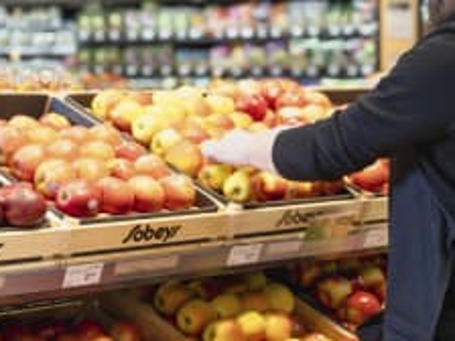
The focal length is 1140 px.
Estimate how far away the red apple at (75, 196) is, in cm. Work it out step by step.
Edge pixels: (55, 198), (101, 198)
Actual span ≈ 10.2 cm
Span in pixels = 101 − 55 = 46 px
Distance = focal length × actual span ÷ span in pixels = 1140 × 10.2 ÷ 46 = 252.8 cm
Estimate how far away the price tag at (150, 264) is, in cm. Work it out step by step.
Edge pixels: (113, 269), (179, 261)
Actual span ≈ 14.9 cm
Span in pixels = √((179 − 113)² + (269 − 261)²) = 66 px
Distance = focal length × actual span ÷ span in pixels = 1140 × 14.9 ÷ 66 = 257.4 cm
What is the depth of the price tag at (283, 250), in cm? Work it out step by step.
Edge pixels: (264, 251), (300, 247)
Actual span ≈ 9.2 cm
Span in pixels = √((300 − 264)² + (251 − 247)²) = 36 px
Distance = focal length × actual span ÷ span in pixels = 1140 × 9.2 ÷ 36 = 291.3 cm
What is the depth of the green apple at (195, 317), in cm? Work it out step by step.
Edge pixels: (180, 331), (210, 302)
Actual span ≈ 11.0 cm
Span in pixels = √((210 − 180)² + (331 − 302)²) = 42 px
Distance = focal length × actual span ÷ span in pixels = 1140 × 11.0 ÷ 42 = 298.6 cm
